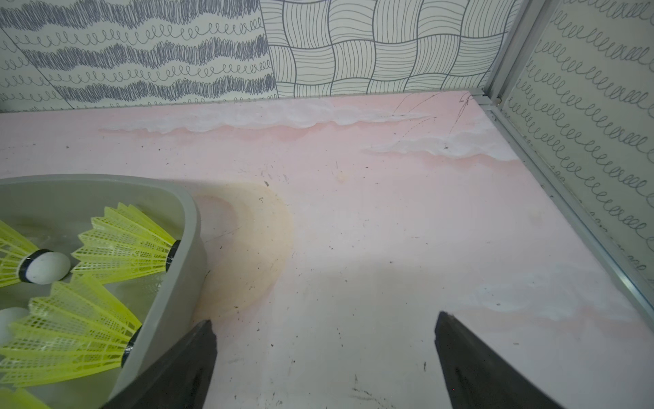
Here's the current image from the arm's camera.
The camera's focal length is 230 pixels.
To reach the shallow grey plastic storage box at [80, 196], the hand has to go left.
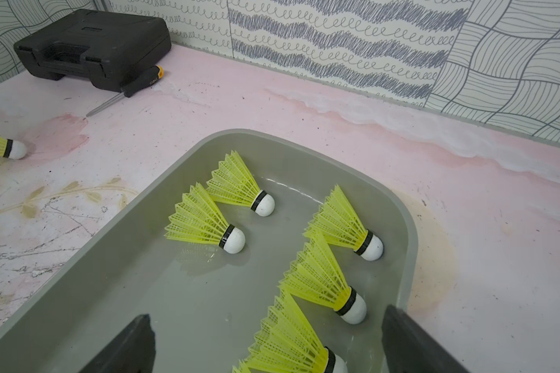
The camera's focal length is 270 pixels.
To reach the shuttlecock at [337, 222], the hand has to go right.
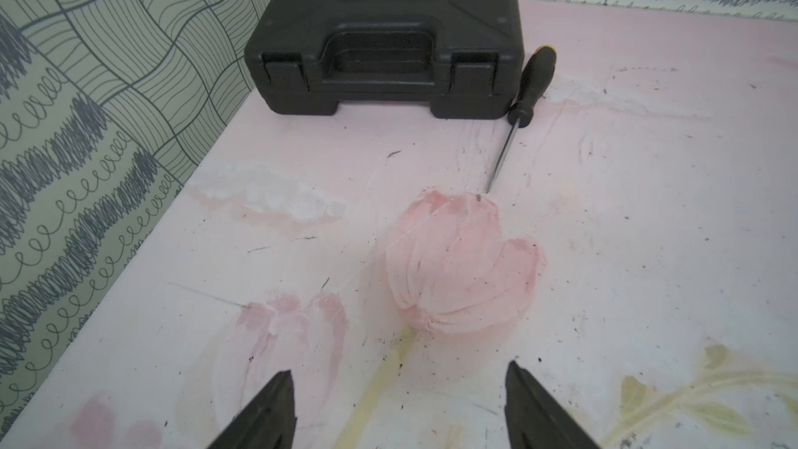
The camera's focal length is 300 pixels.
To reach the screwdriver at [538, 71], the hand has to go right.
